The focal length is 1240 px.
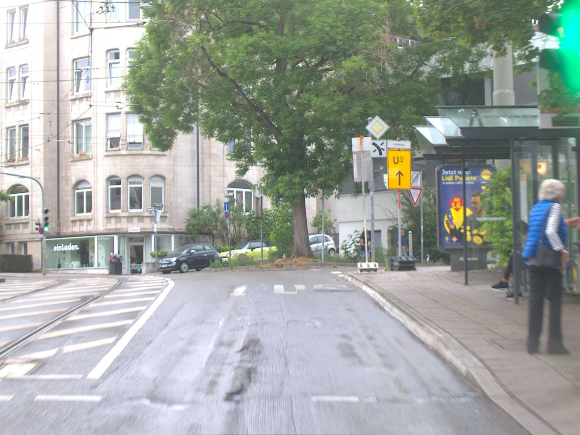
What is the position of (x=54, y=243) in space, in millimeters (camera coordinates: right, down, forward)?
(-14195, 1541, 74693)

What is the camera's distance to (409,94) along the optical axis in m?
49.7

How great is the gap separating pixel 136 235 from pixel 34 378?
6040cm

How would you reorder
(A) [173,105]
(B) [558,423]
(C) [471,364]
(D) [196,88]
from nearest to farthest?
(B) [558,423] < (C) [471,364] < (D) [196,88] < (A) [173,105]

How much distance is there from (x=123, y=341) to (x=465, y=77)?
38.4 meters

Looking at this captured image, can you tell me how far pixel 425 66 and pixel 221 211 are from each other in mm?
22793

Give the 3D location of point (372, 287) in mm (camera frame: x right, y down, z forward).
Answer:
(1521, 1286, 23096)

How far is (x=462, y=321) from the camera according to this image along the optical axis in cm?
1498

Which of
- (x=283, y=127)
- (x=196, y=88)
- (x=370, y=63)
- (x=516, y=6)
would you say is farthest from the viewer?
(x=196, y=88)

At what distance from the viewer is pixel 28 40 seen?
77.1 meters

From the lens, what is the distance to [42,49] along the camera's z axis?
249 ft

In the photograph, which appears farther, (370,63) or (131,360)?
(370,63)

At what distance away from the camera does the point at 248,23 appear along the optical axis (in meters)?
48.0

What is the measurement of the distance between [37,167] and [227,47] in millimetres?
22975

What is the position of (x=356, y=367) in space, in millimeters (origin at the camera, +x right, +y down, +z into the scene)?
(641, 1425, 11906)

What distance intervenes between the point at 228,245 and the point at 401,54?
730 inches

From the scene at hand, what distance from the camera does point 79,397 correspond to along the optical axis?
10.3 m

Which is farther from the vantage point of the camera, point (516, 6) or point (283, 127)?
point (283, 127)

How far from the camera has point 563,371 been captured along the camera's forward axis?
10.7 metres

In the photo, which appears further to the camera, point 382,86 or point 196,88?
point 196,88

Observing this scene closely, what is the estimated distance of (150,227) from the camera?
71.8m

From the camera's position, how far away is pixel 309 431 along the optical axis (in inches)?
348

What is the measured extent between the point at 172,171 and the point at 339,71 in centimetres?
2756
